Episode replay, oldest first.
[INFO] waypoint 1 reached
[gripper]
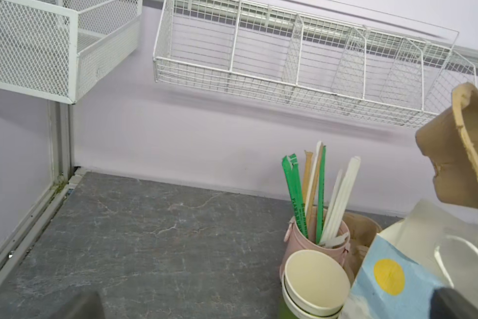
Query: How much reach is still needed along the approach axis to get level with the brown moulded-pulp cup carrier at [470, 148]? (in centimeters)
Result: 16
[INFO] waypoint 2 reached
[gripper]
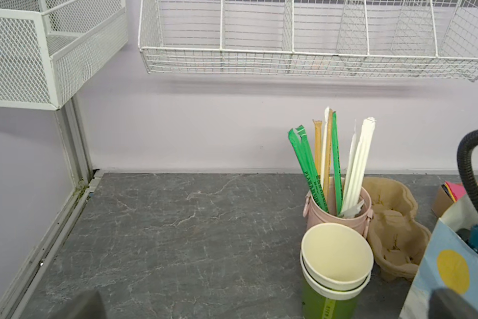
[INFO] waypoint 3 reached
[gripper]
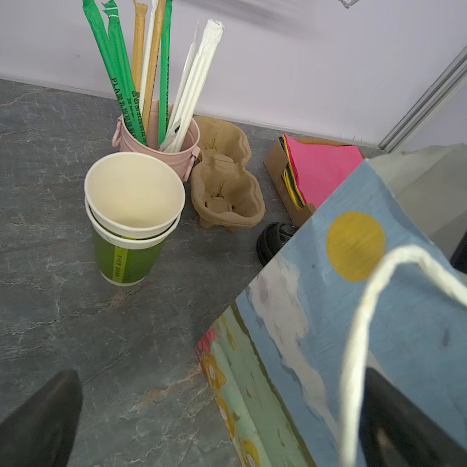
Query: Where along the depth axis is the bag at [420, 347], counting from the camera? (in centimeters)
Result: 11
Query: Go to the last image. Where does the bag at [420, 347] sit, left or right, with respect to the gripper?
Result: right
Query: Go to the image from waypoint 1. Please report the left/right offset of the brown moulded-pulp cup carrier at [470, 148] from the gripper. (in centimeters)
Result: right 17
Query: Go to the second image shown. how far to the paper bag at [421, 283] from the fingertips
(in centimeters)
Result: 26
